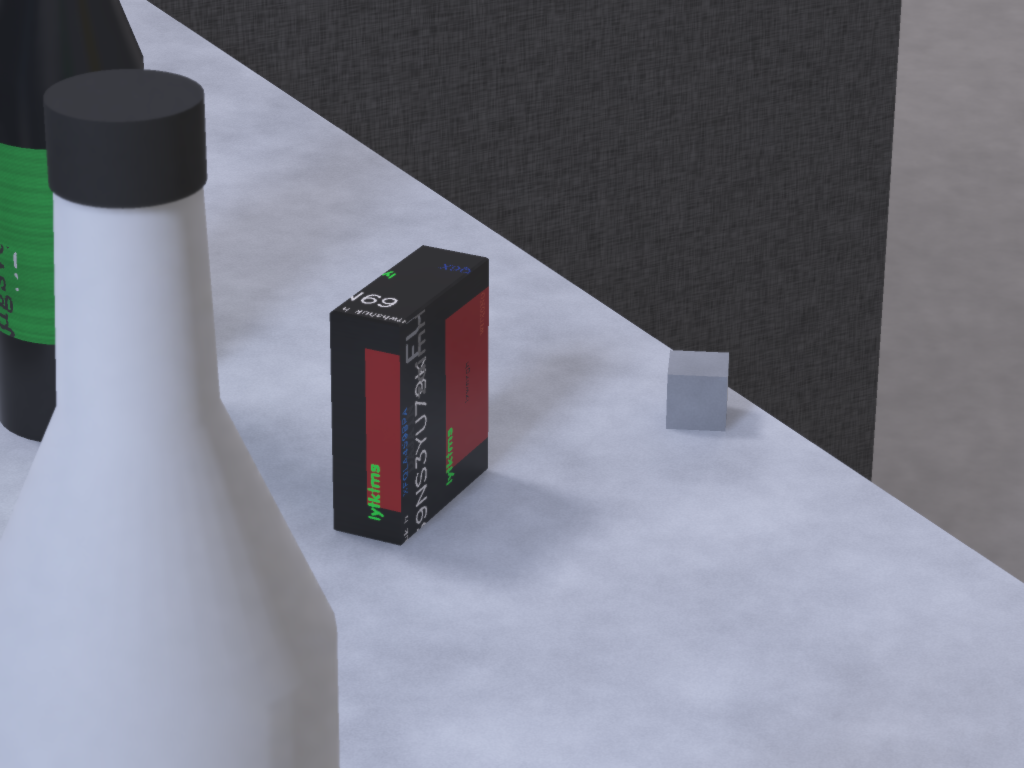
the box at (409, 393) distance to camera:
41.0 inches
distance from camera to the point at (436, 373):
41.6 inches
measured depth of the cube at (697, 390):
44.8 inches
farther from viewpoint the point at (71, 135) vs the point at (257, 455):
the point at (257, 455)
